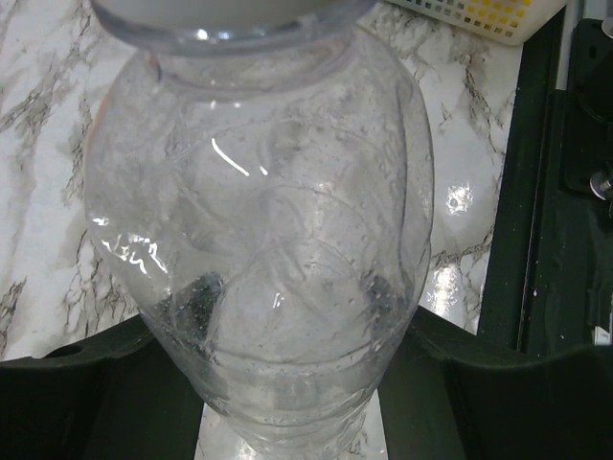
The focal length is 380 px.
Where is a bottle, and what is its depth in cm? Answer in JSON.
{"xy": [261, 187], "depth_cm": 33.4}
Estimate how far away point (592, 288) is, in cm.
29.7
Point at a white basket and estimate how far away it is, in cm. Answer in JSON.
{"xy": [508, 21], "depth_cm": 34.6}
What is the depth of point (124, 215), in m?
0.343
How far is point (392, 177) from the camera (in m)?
0.342
